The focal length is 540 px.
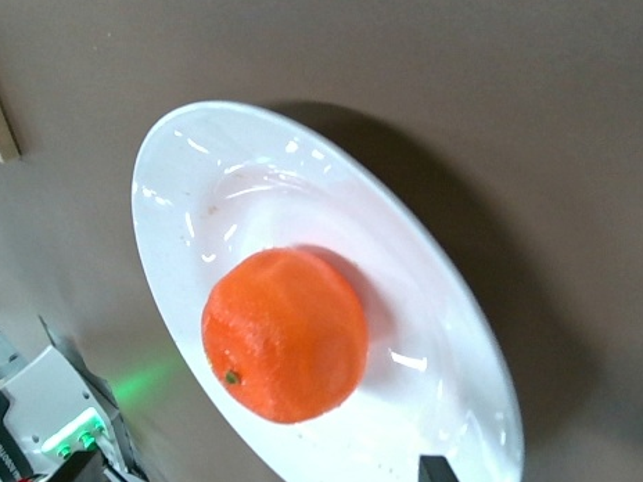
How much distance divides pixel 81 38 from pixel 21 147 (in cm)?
20.0

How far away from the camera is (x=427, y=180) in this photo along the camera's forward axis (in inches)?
7.36

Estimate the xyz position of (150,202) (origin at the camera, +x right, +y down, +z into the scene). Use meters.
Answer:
(-0.084, -0.018, 0.260)

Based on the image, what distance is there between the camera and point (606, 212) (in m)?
0.151

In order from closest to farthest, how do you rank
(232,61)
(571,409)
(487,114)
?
1. (487,114)
2. (571,409)
3. (232,61)

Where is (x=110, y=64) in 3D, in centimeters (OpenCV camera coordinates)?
(-11.7, -9.7, 29.5)

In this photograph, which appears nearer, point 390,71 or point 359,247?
point 390,71

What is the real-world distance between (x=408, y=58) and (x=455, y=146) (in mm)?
31

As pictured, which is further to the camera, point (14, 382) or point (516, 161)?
point (14, 382)

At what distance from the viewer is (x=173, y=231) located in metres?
0.270

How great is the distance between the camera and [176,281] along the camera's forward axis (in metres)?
0.293

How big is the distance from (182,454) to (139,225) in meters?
0.367

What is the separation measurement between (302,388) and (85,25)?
0.233 m

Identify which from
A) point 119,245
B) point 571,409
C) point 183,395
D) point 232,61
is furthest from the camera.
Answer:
point 183,395

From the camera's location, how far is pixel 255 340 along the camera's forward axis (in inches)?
7.89

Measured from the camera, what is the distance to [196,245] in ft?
0.896

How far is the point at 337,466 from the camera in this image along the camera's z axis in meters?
0.277

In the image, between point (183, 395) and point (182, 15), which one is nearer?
point (182, 15)

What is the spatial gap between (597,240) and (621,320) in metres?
0.027

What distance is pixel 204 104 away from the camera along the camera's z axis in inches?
7.37

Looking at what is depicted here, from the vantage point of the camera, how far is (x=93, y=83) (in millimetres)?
318

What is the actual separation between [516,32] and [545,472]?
0.536 ft

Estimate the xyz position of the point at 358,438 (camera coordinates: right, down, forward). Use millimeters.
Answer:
(18, 99, 265)
